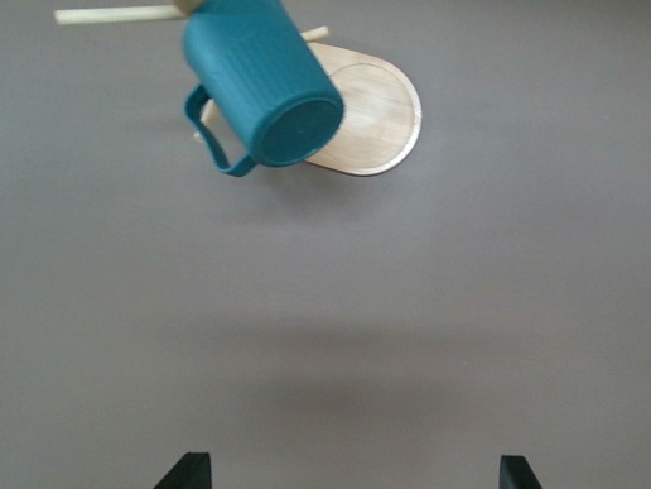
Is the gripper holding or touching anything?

No, the gripper's fingers are apart with nothing between them.

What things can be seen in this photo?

A teal mug, a wooden mug stand, a grey surface and two dark gripper fingers.

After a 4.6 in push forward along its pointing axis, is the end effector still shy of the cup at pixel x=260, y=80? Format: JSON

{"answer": true}

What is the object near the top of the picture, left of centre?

It is a teal mug hanging upside down on a wooden rack.

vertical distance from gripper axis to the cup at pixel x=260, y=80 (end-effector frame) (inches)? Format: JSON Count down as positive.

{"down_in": -6.9}

